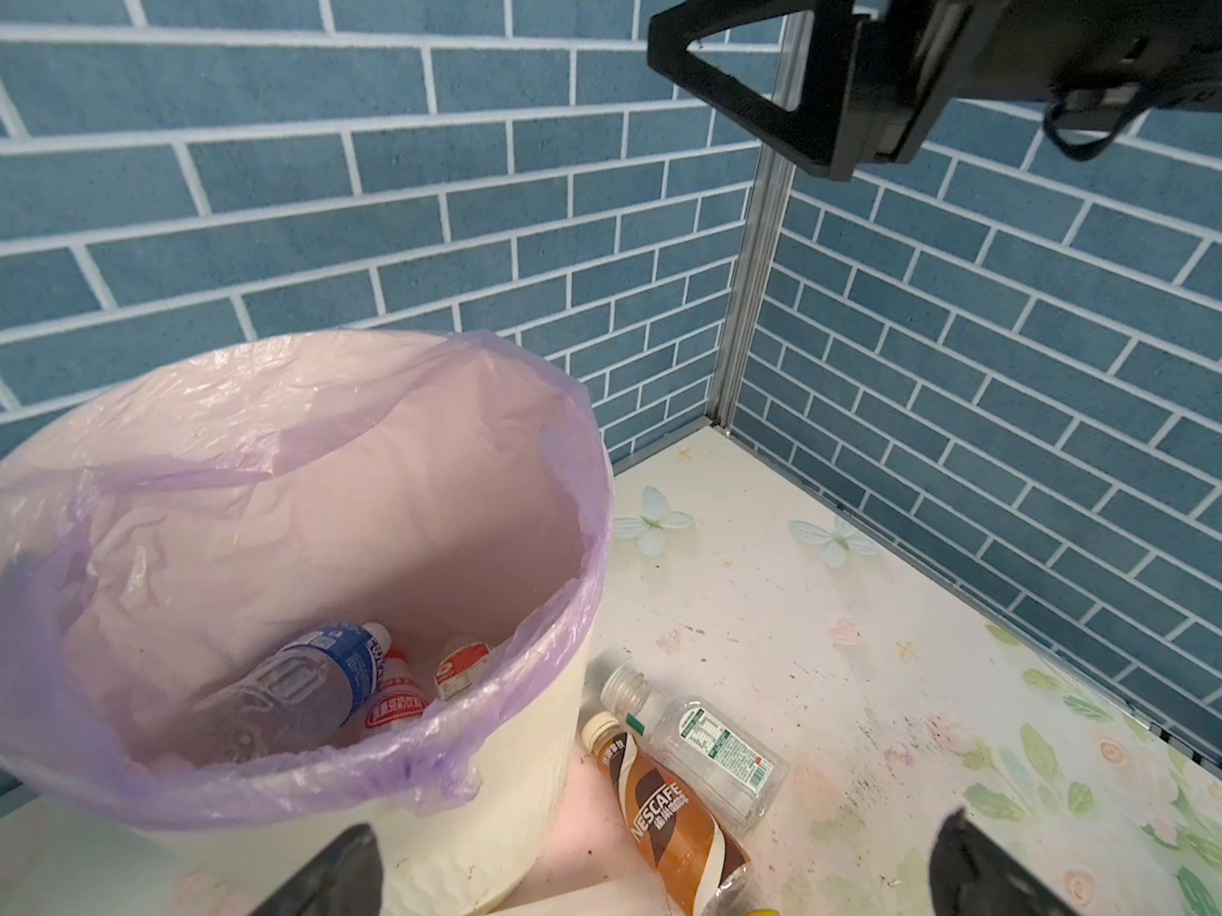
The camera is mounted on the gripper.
the brown-labelled bottle @ (698, 858) grasp width: 53 mm.
depth to the brown-labelled bottle @ (698, 858): 389 mm.
